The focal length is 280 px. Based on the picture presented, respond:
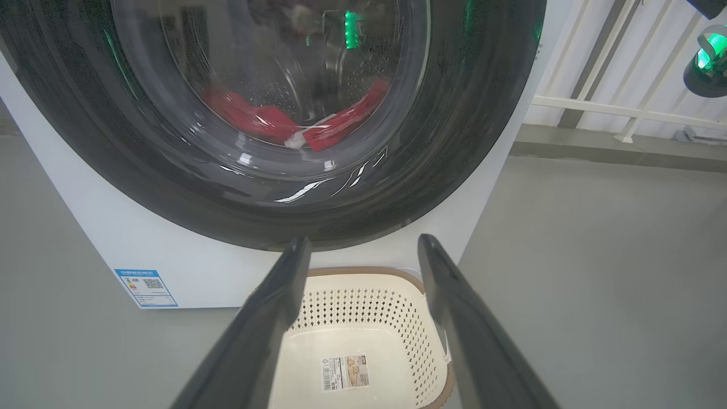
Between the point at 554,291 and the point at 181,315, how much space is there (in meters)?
0.87

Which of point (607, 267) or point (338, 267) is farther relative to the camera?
point (607, 267)

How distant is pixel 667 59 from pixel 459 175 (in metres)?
1.60

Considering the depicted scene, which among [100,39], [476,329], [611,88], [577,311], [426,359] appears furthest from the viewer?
[611,88]

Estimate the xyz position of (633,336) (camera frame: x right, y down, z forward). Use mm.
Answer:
(664, 290, 651)

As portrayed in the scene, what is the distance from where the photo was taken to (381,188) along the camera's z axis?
38.0 centimetres

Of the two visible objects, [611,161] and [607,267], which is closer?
[607,267]

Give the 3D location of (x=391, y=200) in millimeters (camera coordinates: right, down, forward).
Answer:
(39, -24, 382)

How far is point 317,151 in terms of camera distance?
391 millimetres

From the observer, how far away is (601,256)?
2.870 ft

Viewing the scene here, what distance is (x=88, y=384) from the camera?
0.40 m

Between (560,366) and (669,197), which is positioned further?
(669,197)

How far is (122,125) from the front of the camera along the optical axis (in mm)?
290

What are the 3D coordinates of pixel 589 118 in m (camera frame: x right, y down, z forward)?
(1.122, -0.498, 1.336)

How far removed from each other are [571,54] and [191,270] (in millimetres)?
1621

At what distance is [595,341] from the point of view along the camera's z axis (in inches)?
24.60

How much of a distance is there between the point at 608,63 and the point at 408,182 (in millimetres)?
1470

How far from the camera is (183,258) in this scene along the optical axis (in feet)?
1.39

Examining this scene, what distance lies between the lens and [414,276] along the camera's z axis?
0.52 metres

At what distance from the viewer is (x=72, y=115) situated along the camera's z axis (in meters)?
0.24

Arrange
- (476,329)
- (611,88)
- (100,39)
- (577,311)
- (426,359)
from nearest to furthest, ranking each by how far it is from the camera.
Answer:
(476,329) → (100,39) → (426,359) → (577,311) → (611,88)

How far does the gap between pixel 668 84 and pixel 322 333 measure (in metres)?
1.84

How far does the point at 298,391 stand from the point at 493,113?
0.49 m
